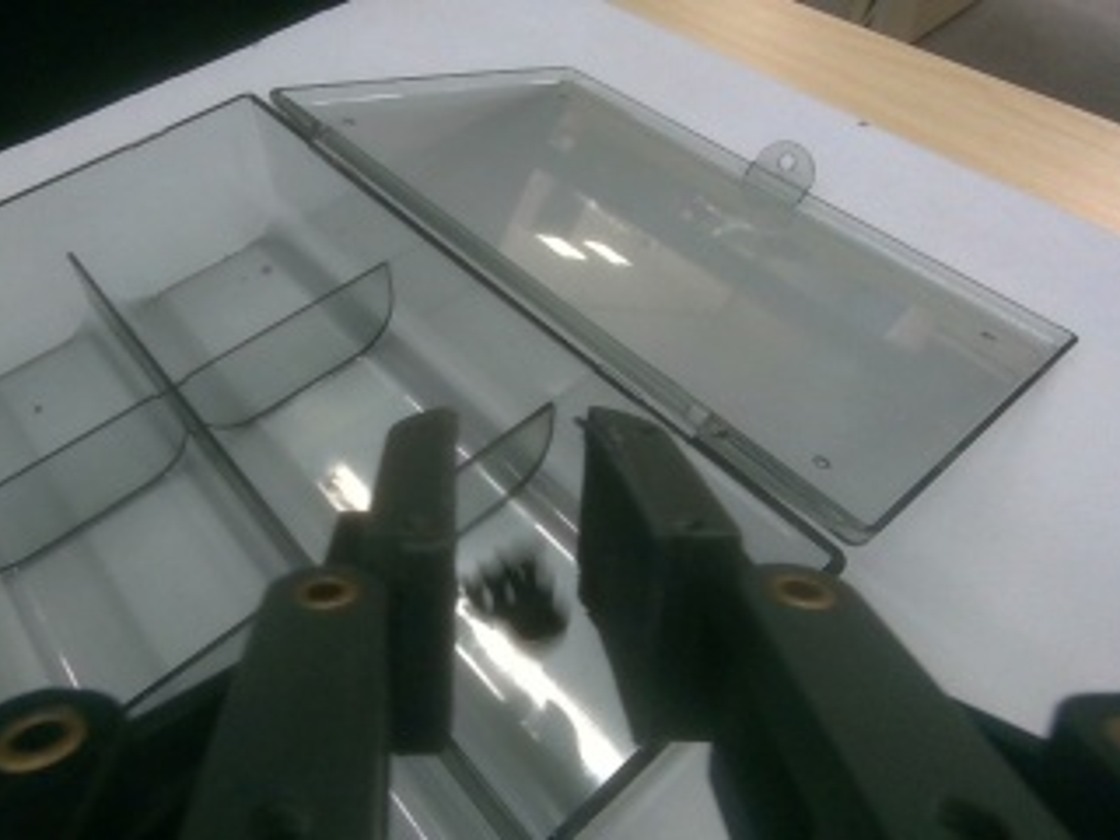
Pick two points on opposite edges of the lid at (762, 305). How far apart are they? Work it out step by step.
Actual span: about 18.8 cm
Edges: (433, 77), (965, 446)
Span in pixels = sqrt((965 - 433)^2 + (446 - 77)^2) = 647 px
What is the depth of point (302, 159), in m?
0.199
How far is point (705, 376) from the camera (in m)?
0.196
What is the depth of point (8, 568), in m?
0.173
